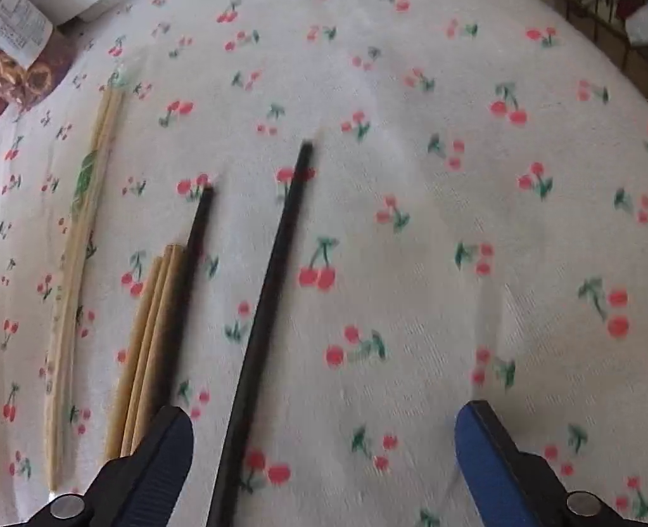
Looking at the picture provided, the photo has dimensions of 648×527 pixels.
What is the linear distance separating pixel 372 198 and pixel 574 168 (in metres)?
0.07

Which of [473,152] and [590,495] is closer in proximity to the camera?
[590,495]

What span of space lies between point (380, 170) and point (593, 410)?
101 millimetres

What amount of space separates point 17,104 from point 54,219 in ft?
0.41

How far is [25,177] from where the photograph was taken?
220 millimetres

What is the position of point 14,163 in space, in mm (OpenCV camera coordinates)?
(-185, -62, 231)

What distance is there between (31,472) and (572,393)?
199 mm

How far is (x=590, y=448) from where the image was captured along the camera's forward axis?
4.00 inches

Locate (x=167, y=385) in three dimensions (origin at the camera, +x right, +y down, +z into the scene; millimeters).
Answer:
(-53, 41, 148)

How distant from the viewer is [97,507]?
0.07 m

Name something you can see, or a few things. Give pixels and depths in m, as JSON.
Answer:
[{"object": "loose black chopstick", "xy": [253, 346], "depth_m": 0.141}]

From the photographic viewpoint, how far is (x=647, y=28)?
231 mm

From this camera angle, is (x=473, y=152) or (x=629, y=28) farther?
(x=629, y=28)

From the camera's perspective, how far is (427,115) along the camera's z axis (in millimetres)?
157

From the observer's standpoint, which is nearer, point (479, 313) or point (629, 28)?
point (479, 313)

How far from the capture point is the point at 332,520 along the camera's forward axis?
0.12 m

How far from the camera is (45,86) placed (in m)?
0.24

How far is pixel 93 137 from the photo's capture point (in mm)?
203
